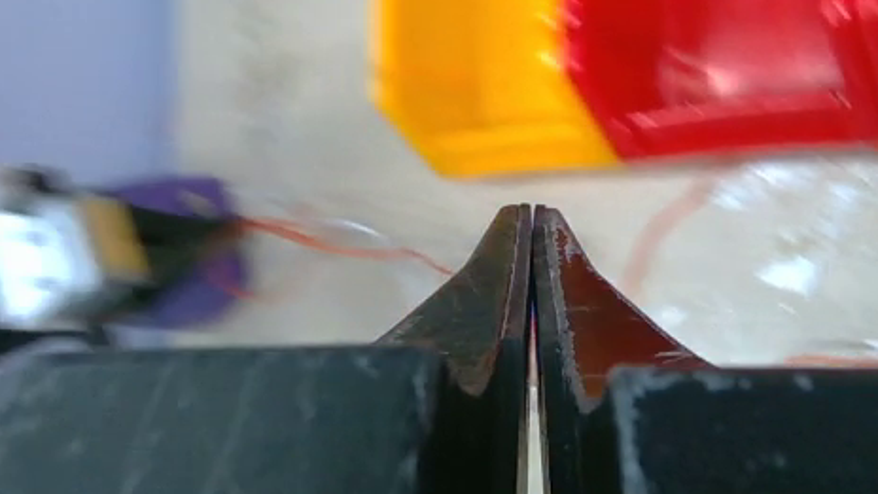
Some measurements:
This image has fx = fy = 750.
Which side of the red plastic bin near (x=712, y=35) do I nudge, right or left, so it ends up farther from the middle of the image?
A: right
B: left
B
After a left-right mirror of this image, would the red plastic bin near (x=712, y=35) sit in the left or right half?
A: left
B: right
A
